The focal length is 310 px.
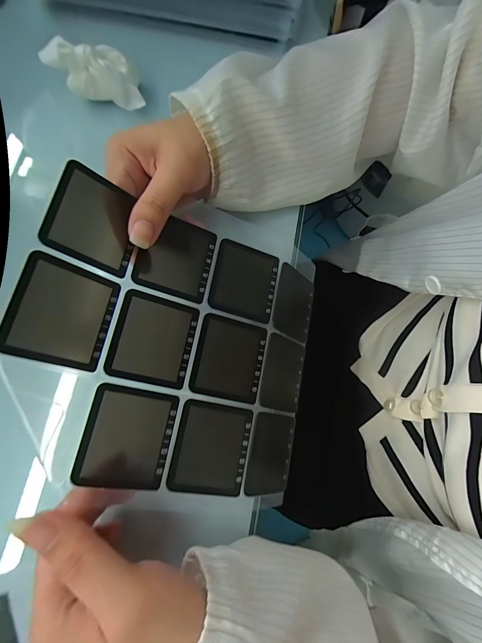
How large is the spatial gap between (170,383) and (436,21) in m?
0.339

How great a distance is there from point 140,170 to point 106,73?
0.469 ft

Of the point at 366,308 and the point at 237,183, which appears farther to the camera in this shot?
the point at 366,308

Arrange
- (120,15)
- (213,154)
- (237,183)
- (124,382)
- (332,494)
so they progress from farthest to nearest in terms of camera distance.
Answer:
(332,494) → (120,15) → (237,183) → (213,154) → (124,382)

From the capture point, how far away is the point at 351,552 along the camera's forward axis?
0.359 metres

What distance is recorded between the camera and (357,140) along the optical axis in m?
0.242

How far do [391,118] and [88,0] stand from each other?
333 millimetres

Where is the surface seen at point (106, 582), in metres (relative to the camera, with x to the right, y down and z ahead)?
(-0.056, 0.109, 0.129)

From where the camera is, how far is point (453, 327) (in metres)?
0.253

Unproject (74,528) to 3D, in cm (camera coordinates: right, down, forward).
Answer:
(-7.5, 9.3, 13.8)

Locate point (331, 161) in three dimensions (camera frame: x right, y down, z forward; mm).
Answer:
(71, -127, 244)

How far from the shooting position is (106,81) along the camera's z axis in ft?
0.902

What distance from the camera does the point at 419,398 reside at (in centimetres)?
29.7

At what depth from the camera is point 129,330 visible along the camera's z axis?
7.55 inches

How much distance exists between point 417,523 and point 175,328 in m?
0.253

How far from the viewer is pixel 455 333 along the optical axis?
24.8 cm

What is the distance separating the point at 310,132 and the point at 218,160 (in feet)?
0.258

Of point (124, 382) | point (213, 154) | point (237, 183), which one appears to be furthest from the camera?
point (237, 183)

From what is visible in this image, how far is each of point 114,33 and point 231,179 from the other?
28.8 centimetres

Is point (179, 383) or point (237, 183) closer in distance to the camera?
point (179, 383)

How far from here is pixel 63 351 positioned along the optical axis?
167mm

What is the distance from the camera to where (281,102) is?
214mm

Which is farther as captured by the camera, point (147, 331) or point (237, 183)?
point (237, 183)
